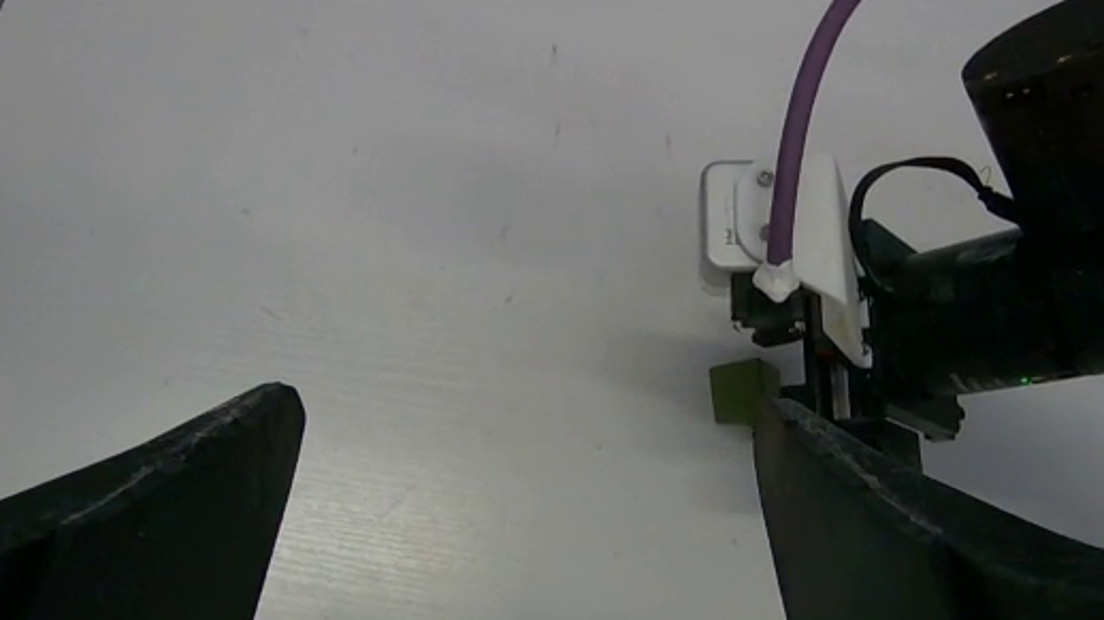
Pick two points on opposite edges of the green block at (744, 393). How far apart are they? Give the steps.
Actual size ≈ 3.2 cm
Endpoints: (744, 361), (744, 425)
Apparent size = 425 - 361 = 64 px
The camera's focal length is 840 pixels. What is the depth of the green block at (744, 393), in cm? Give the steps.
Depth = focal length * actual size / apparent size = 840 * 3.2 / 64 = 42.0 cm
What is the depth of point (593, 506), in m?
0.397
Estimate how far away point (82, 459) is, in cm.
36.7
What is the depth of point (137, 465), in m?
0.104
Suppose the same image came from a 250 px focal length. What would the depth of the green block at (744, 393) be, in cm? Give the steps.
Depth = focal length * actual size / apparent size = 250 * 3.2 / 64 = 12.5 cm
